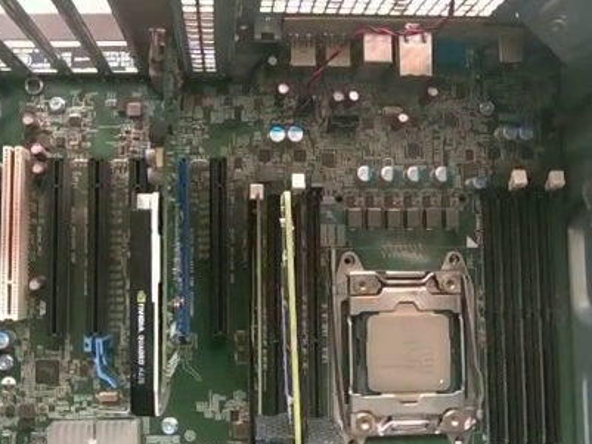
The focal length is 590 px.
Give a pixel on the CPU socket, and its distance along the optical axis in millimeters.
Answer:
(406, 353), 301 millimeters

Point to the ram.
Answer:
(287, 331)

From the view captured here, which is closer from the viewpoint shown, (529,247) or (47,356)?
(47,356)

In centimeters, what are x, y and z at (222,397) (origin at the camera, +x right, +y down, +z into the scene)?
(-3.8, 8.9, 29.6)

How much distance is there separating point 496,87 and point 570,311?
12.7cm

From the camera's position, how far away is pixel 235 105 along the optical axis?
30.8 centimetres

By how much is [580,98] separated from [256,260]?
187 mm

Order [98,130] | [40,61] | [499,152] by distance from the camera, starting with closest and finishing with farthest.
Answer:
[40,61], [98,130], [499,152]

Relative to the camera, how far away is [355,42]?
0.968 feet

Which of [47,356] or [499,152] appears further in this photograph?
[499,152]

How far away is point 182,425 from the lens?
0.29 metres

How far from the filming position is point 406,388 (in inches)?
11.81

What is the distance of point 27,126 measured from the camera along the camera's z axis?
28.7 cm

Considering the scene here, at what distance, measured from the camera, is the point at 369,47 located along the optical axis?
0.947ft

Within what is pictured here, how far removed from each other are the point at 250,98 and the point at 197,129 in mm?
33

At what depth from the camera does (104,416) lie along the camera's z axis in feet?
0.94

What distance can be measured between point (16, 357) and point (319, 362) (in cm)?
15.3

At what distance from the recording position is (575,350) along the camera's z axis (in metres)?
0.32

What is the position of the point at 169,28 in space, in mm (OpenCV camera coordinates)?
(-52, -80, 238)
